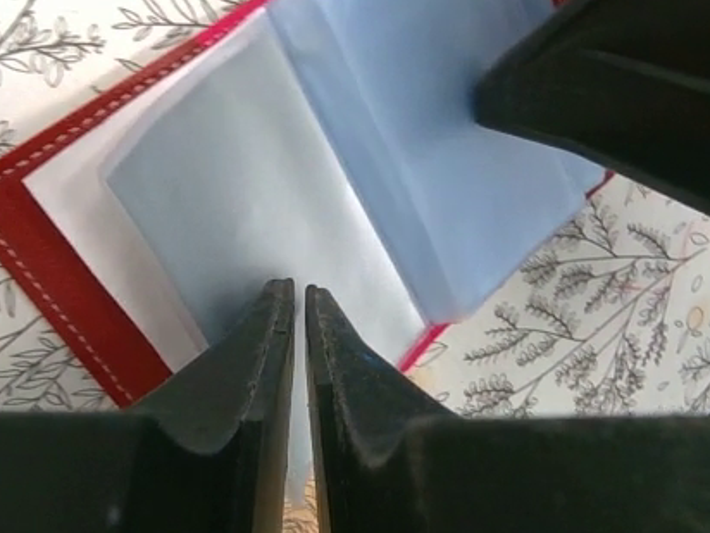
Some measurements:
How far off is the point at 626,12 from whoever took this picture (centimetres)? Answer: The point at 626,12 sits about 12.9 centimeters away.
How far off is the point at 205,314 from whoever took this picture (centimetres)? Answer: The point at 205,314 sits about 15.6 centimeters away.
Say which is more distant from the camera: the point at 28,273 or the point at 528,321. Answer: It would be the point at 528,321.
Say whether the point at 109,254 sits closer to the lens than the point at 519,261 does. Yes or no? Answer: yes
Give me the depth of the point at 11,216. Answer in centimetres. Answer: 13.0 centimeters from the camera.
